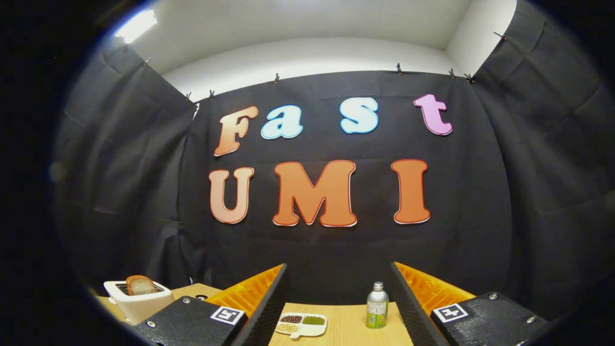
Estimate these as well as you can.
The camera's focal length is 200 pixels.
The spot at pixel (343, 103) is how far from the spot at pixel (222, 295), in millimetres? 1139 mm
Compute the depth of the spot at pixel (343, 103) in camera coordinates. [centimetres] 106.1 cm
